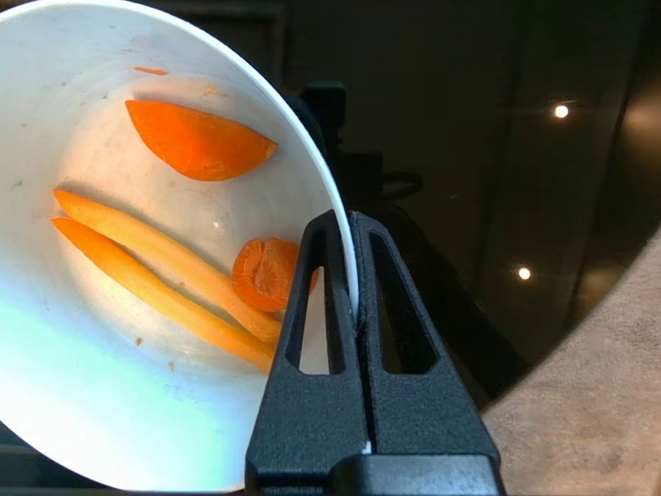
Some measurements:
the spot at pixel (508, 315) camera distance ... 0.257 m
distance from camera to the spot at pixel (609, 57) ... 0.224 m
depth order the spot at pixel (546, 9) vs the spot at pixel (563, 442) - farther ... The spot at pixel (563, 442)
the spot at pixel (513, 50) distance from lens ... 0.221 m
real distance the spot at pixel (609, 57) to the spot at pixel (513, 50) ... 0.046 m
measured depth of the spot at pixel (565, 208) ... 0.243 m
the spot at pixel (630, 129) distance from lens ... 0.233 m
